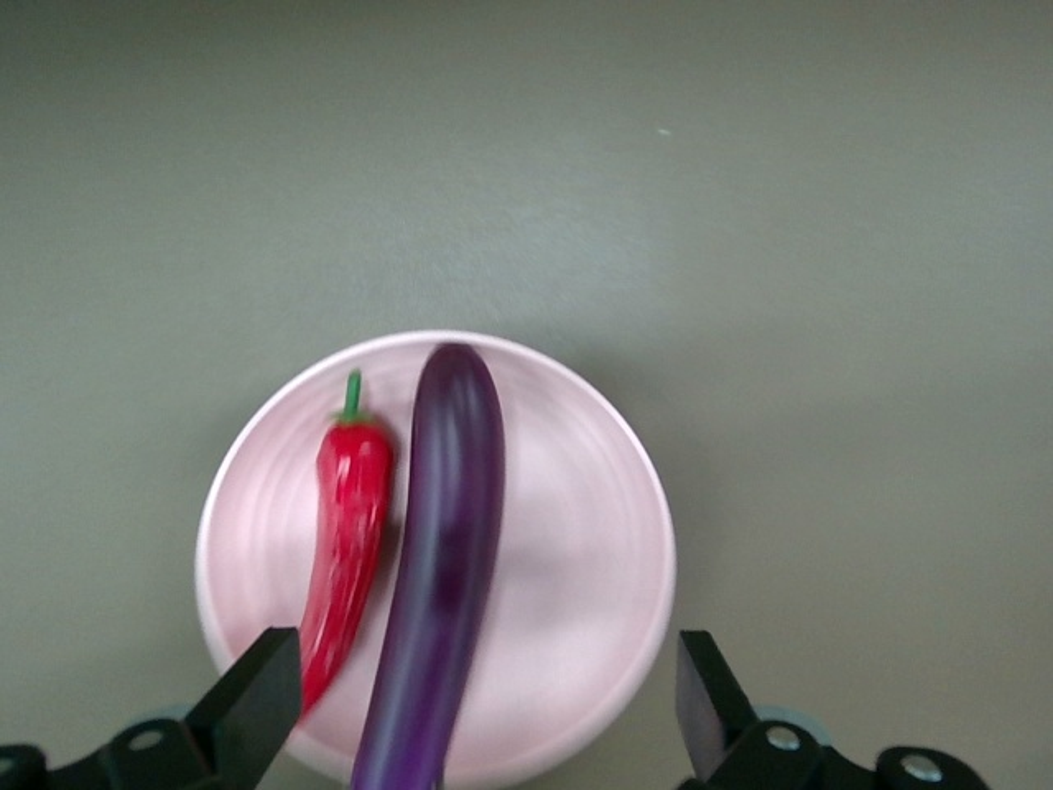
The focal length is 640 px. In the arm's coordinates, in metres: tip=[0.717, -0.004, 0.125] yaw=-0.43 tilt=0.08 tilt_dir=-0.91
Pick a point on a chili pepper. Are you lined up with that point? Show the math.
Chili pepper: pixel (356, 453)
Going straight down, the gripper lands at: (489, 531)
Error right in the image ≈ -0.054 m
Error up in the image ≈ 0.030 m
Image right, in the arm's axes = (cos(yaw), sin(yaw)) = (cos(-0.43), sin(-0.43)) = (0.909, -0.417)
Image up, in the arm's axes = (-sin(yaw), cos(yaw)) = (0.417, 0.909)
Move = error right * image right + error up * image up = -0.054 * (0.909, -0.417) + 0.030 * (0.417, 0.909) = (-0.037, 0.050) m
Target = tip + move = (0.717, -0.004) + (-0.037, 0.050) = (0.680, 0.046) m
Distance to move = sqrt((-0.037)^2 + 0.050^2) = 0.062 m
Lined up (within 0.02 m)? 0.062 >= 0.02, so no
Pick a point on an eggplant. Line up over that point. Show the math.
Eggplant: pixel (454, 502)
Going straight down, the gripper lands at: (489, 531)
Error right in the image ≈ -0.013 m
Error up in the image ≈ 0.013 m
Image right, in the arm's axes = (cos(yaw), sin(yaw)) = (cos(-0.43), sin(-0.43)) = (0.909, -0.417)
Image up, in the arm's axes = (-sin(yaw), cos(yaw)) = (0.417, 0.909)
Move = error right * image right + error up * image up = -0.013 * (0.909, -0.417) + 0.013 * (0.417, 0.909) = (-0.006, 0.017) m
Target = tip + move = (0.717, -0.004) + (-0.006, 0.017) = (0.711, 0.013) m
Distance to move = sqrt((-0.006)^2 + 0.017^2) = 0.018 m
Already lined up (within 0.02 m)? 0.018 < 0.02, so yes
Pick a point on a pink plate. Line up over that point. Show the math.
Pink plate: pixel (576, 624)
Going straight down, the gripper lands at: (489, 531)
Error right in the image ≈ 0.039 m
Error up in the image ≈ -0.056 m
Image right, in the arm's axes = (cos(yaw), sin(yaw)) = (cos(-0.43), sin(-0.43)) = (0.909, -0.417)
Image up, in the arm's axes = (-sin(yaw), cos(yaw)) = (0.417, 0.909)
Move = error right * image right + error up * image up = 0.039 * (0.909, -0.417) + (-0.056) * (0.417, 0.909) = (0.012, -0.067) m
Target = tip + move = (0.717, -0.004) + (0.012, -0.067) = (0.729, -0.071) m
Distance to move = sqrt(0.012^2 + (-0.067)^2) = 0.068 m
Already lined up (within 0.02 m)? 0.068 >= 0.02, so no
